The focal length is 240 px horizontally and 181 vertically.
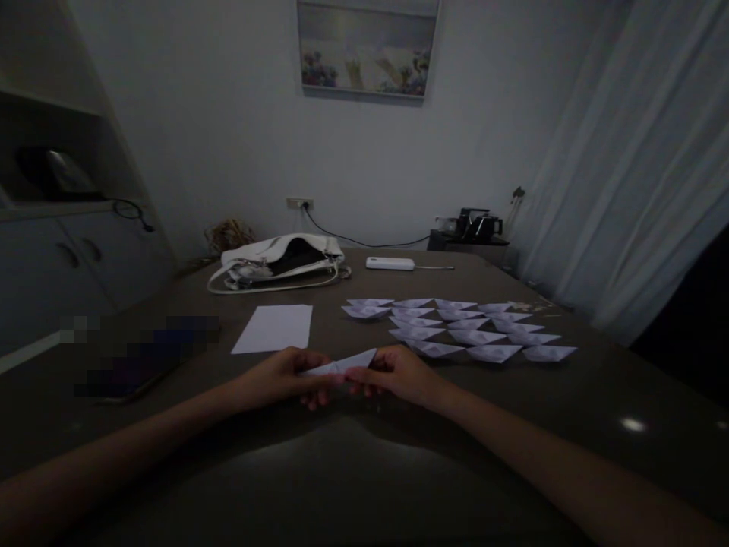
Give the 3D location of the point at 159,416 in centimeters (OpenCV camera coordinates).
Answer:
(-17.6, 16.4, 22.0)

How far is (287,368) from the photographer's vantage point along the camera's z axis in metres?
0.27

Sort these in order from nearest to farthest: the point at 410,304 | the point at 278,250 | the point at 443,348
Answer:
1. the point at 443,348
2. the point at 410,304
3. the point at 278,250

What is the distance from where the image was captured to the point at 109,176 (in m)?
1.09

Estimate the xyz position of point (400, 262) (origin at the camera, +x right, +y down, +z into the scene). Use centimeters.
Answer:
(11.1, -4.6, 73.3)

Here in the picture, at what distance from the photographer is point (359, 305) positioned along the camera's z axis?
1.568 feet

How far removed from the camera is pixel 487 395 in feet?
1.59

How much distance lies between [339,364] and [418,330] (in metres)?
0.17

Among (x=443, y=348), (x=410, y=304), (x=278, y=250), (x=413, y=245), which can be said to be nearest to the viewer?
(x=443, y=348)

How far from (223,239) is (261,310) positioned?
3.847ft

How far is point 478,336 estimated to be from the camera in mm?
392

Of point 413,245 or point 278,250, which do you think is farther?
point 413,245

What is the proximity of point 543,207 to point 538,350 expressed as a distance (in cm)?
142.1

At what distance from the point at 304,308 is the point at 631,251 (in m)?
1.21

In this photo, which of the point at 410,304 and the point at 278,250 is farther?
the point at 278,250

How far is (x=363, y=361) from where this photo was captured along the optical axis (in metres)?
0.28

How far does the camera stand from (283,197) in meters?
1.49

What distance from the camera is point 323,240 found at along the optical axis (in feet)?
2.24

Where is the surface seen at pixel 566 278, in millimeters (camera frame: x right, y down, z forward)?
(1021, 35, 1152)

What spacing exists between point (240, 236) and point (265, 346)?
1197 millimetres

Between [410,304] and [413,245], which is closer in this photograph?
[410,304]

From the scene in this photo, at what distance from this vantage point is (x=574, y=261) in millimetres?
1131

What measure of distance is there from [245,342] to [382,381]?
238mm
